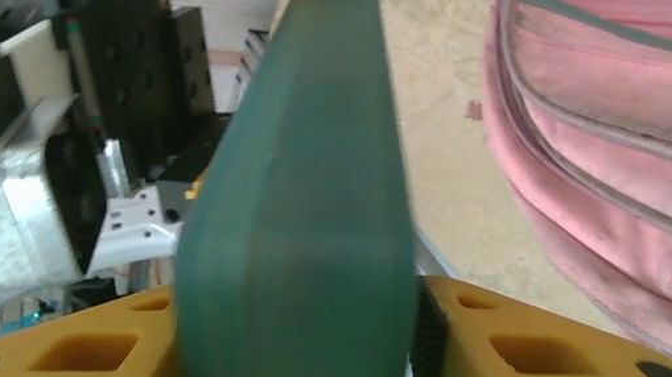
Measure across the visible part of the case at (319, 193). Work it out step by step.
True span ≈ 2.8 cm
Opposite edges: (200, 193), (407, 193)
Span in pixels = 407 - 200 = 207 px
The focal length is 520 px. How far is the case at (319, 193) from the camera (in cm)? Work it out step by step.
Distance = focal length · true span / span in pixels = 520 · 2.8 / 207 = 7.0 cm
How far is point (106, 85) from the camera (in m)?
0.16
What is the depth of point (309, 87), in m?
0.09
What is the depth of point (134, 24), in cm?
17.0
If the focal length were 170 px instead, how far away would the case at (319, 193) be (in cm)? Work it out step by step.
Distance = focal length · true span / span in pixels = 170 · 2.8 / 207 = 2.3 cm
